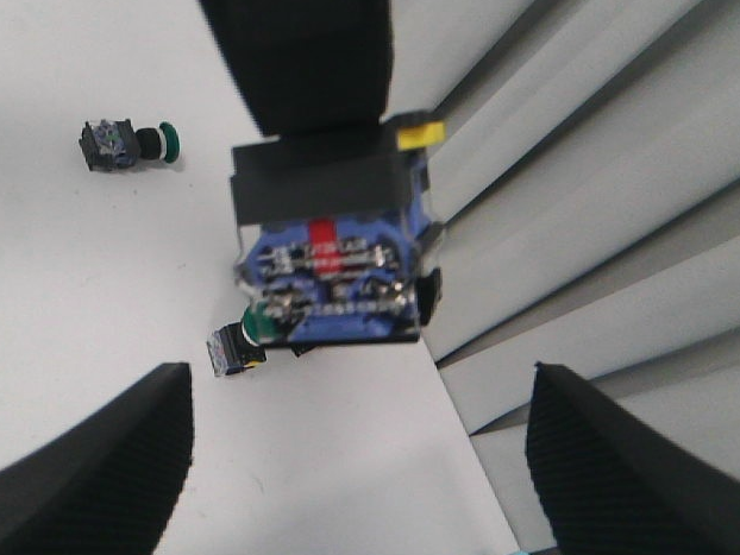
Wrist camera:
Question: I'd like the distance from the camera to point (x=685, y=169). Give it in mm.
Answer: It's 437 mm away.

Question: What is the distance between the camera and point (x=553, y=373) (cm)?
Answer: I'd estimate 10.9 cm.

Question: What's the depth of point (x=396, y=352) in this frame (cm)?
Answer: Point (x=396, y=352) sits about 64.0 cm away.

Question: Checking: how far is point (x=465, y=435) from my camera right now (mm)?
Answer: Depth: 647 mm.

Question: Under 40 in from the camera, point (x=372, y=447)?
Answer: yep

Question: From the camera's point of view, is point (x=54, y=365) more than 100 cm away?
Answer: nope

